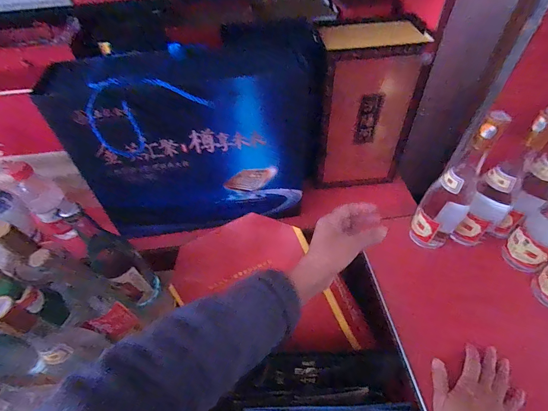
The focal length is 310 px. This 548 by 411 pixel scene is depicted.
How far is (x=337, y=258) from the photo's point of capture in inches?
14.25

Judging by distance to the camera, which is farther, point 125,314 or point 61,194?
point 61,194

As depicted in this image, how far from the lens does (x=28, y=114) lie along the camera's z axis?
58.7 cm

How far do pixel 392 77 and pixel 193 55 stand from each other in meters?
0.334

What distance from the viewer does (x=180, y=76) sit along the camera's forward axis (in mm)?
511

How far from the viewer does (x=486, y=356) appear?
1.533ft

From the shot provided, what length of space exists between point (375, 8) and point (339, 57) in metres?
0.202

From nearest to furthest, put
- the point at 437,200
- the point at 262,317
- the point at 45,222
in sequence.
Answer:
the point at 262,317 → the point at 437,200 → the point at 45,222

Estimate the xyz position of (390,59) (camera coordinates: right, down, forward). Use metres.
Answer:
(0.188, -0.237, 0.519)

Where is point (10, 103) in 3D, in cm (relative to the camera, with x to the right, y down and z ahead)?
(-45.5, -17.5, 54.3)

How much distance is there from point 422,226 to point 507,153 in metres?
0.171

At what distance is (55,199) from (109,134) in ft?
0.831

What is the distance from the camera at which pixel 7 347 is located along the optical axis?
427 mm

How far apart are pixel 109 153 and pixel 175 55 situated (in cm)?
18.4

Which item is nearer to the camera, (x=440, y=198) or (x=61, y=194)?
(x=440, y=198)

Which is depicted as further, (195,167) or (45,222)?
(45,222)

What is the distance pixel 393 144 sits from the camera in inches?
25.37

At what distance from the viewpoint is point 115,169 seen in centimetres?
53.0

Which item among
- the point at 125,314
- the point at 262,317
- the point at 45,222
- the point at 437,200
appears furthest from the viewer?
the point at 45,222

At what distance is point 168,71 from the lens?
49.3cm

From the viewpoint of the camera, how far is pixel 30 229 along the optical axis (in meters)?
0.597

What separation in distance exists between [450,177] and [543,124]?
0.129 m

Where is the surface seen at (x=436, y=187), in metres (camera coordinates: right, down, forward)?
(0.280, -0.031, 0.543)
